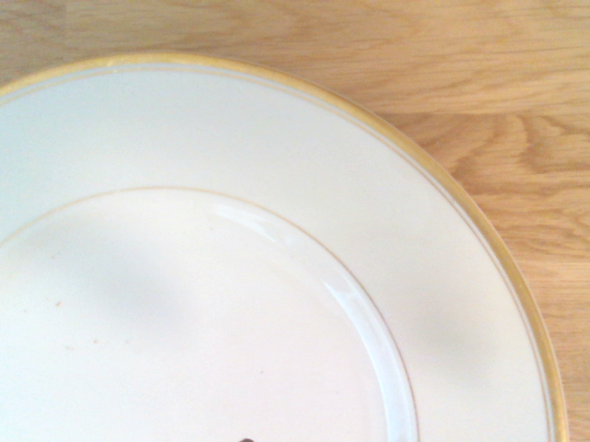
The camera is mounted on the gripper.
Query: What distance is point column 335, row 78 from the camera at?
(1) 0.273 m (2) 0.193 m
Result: (2) 0.193 m
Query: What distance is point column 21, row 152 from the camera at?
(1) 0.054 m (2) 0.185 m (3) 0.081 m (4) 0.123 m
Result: (2) 0.185 m
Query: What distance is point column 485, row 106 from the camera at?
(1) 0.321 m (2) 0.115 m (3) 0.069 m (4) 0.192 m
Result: (4) 0.192 m
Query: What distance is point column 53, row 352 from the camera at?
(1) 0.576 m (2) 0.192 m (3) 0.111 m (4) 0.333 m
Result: (2) 0.192 m
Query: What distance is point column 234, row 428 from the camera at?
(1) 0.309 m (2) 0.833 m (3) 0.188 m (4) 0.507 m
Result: (3) 0.188 m
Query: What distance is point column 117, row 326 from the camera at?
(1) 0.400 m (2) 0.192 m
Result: (2) 0.192 m
